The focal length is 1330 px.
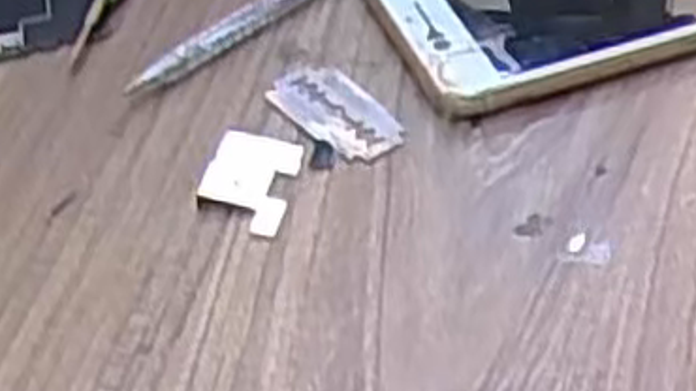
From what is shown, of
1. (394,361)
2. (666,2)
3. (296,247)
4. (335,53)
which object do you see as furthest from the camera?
(666,2)

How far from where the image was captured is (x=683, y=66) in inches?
13.91

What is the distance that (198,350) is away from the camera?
296mm

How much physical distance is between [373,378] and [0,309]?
3.56 inches

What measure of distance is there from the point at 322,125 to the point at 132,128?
0.171 feet

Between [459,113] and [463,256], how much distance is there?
0.160 feet

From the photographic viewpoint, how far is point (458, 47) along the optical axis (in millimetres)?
354

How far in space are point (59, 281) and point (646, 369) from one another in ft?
0.448

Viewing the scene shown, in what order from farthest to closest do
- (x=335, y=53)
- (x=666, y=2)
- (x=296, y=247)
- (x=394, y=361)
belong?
1. (x=666, y=2)
2. (x=335, y=53)
3. (x=296, y=247)
4. (x=394, y=361)

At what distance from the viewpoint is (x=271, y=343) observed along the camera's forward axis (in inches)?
11.71

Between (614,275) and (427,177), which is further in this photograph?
(427,177)

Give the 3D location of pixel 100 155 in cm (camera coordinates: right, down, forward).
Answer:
(-6.5, -1.1, 34.9)

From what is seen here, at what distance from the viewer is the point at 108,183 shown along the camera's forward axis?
34.2cm

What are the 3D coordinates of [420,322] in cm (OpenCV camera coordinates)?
(1.6, 2.8, 29.6)

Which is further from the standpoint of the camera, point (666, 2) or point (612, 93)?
point (666, 2)

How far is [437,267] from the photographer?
309 millimetres

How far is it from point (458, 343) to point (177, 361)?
62 mm

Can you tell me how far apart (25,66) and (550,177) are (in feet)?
0.514

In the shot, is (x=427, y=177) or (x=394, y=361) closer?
(x=394, y=361)

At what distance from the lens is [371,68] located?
366mm

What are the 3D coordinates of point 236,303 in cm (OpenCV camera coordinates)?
(-2.6, 2.5, 30.6)

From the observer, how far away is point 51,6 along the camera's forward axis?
1.314 ft

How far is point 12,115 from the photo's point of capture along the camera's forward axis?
0.366m
